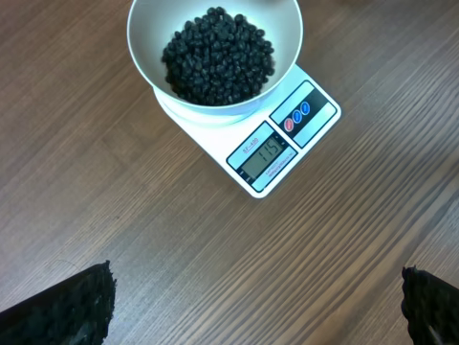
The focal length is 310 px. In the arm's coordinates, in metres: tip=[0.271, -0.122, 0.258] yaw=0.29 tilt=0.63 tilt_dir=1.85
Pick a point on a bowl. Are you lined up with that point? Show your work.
Bowl: at (159, 17)
Spot straight below the gripper: (261, 243)
Gap right in the picture ≈ -0.110 m
Gap up in the picture ≈ 0.234 m
Picture right, in the arm's axes = (cos(yaw), sin(yaw)) = (cos(0.29), sin(0.29)) = (0.958, 0.286)
Picture up, in the arm's axes = (-sin(yaw), cos(yaw)) = (-0.286, 0.958)
Move = gap right * picture right + gap up * picture up = -0.110 * (0.958, 0.286) + 0.234 * (-0.286, 0.958) = (-0.172, 0.193) m
Goal = tip + move = (0.271, -0.122) + (-0.172, 0.193) = (0.099, 0.071) m
Length of the move = sqrt((-0.172)^2 + 0.193^2) = 0.259 m
Lined up (within 0.02 m)? 0.259 >= 0.02, so no
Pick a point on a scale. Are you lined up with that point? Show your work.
Scale: at (258, 143)
Spot straight below the gripper: (261, 243)
Gap right in the picture ≈ -0.005 m
Gap up in the picture ≈ 0.113 m
Picture right, in the arm's axes = (cos(yaw), sin(yaw)) = (cos(0.29), sin(0.29)) = (0.958, 0.286)
Picture up, in the arm's axes = (-sin(yaw), cos(yaw)) = (-0.286, 0.958)
Move = gap right * picture right + gap up * picture up = -0.005 * (0.958, 0.286) + 0.113 * (-0.286, 0.958) = (-0.037, 0.107) m
Goal = tip + move = (0.271, -0.122) + (-0.037, 0.107) = (0.234, -0.015) m
Length of the move = sqrt((-0.037)^2 + 0.107^2) = 0.113 m
Lined up (within 0.02 m)? 0.113 >= 0.02, so no
